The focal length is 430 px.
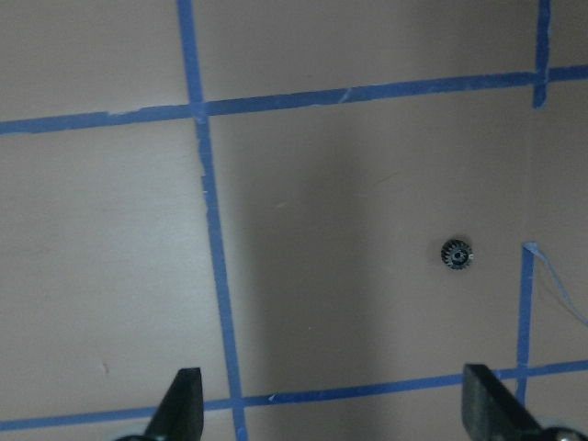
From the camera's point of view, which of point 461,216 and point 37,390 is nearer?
point 461,216

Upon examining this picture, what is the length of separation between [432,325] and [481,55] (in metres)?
0.21

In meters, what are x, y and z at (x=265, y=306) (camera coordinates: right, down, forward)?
(-0.024, 0.068, 0.342)

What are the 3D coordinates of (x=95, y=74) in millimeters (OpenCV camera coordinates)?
(-139, -102, 295)

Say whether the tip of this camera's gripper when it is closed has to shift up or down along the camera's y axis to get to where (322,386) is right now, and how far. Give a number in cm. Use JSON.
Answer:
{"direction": "down", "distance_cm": 8.2}

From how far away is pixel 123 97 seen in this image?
0.30 m

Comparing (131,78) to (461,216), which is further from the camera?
(461,216)

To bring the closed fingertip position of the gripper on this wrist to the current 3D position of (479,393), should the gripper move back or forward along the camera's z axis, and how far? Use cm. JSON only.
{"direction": "back", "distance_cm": 2.9}

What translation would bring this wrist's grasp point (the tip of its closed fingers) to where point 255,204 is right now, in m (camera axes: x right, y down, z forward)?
(-0.043, -0.071, 0.161)

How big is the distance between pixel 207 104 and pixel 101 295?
0.561 feet

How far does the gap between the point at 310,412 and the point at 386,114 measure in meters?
0.25

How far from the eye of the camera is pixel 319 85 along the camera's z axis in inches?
11.84

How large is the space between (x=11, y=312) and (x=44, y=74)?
18.6cm

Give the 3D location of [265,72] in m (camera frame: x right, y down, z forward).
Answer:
(-0.022, -0.105, 0.298)

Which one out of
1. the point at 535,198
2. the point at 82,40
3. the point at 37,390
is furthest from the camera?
the point at 37,390

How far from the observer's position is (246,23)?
0.950 feet

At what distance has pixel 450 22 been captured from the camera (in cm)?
29.2

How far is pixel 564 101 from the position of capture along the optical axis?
308 mm

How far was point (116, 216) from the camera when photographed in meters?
0.32

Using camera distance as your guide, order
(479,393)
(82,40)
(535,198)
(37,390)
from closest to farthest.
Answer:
1. (479,393)
2. (82,40)
3. (535,198)
4. (37,390)

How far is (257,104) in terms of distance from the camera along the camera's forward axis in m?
0.30

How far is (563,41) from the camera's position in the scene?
0.975 ft

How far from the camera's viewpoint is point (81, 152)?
1.009 feet

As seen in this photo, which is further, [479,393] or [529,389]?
[529,389]

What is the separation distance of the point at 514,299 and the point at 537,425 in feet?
0.86

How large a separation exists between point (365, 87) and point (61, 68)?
0.694 feet

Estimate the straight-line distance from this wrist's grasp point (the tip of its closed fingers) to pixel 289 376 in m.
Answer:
0.21
